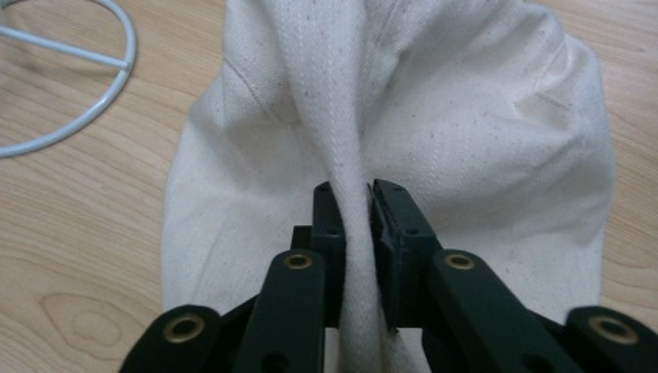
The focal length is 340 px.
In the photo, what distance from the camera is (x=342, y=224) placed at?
0.083m

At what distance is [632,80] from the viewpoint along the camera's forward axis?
0.706 feet

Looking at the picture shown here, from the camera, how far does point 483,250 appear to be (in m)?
0.140

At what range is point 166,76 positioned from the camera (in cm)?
21.4

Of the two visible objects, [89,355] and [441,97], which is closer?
[441,97]

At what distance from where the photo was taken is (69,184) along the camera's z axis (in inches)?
7.23

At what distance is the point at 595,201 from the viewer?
0.126 metres

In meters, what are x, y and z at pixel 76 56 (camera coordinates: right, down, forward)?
(-0.157, -0.081, 0.208)

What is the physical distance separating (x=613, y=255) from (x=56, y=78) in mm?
336

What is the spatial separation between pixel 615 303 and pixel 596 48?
0.168 m

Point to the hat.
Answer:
(353, 140)

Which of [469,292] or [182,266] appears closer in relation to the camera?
[469,292]

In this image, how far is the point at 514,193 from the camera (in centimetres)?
9.4

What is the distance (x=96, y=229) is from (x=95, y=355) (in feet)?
0.198

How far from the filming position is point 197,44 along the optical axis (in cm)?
22.5

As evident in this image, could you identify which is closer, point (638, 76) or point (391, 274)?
point (391, 274)

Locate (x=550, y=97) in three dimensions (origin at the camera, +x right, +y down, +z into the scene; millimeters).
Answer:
(78, -31, 118)

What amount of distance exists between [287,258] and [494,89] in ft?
0.258
